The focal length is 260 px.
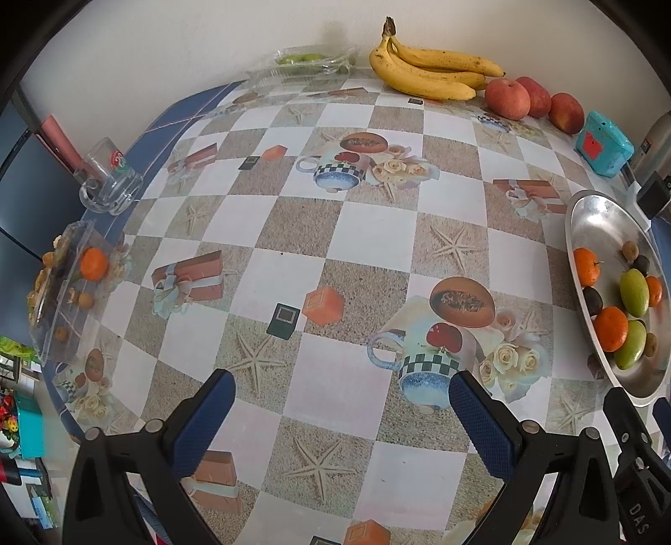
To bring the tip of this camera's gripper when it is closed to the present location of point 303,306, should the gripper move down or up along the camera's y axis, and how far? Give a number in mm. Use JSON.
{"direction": "up", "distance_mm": 27}

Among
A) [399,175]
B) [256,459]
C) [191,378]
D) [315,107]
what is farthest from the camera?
[315,107]

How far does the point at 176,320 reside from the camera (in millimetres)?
200

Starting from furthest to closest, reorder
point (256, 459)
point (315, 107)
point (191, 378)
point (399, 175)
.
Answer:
point (315, 107), point (399, 175), point (191, 378), point (256, 459)

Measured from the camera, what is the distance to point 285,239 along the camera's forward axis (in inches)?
8.46

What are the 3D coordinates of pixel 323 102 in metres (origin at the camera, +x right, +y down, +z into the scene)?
(-0.023, -0.277, 0.294)

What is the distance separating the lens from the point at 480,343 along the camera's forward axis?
0.164 metres

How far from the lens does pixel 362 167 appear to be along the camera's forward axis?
236 mm

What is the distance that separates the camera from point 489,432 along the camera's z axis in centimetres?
6.9

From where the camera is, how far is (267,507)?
0.440ft

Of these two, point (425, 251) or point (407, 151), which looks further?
point (407, 151)

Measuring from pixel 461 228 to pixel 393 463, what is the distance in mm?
192

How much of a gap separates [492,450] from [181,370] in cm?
22.2

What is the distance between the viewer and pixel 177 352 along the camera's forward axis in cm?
18.9

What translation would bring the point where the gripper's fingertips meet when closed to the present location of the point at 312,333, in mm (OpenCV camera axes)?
(-19, -7, 51)

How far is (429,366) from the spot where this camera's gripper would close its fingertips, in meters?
0.070

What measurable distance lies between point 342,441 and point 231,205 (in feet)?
0.787

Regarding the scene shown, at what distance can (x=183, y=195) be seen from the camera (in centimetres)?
26.3

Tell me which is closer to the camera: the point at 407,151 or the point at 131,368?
the point at 131,368

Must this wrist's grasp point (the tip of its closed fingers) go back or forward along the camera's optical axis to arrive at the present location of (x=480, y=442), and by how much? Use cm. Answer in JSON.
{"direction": "back", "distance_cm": 5.7}

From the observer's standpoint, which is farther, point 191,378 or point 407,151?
point 407,151

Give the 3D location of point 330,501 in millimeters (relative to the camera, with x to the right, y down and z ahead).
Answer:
(-7, 140, 134)

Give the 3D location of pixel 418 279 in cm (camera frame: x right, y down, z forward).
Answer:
(5.9, -1.2, 18.8)

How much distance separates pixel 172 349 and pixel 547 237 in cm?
36.5

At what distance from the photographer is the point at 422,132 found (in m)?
0.248

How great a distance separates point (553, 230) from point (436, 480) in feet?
0.818

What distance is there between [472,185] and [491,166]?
49mm
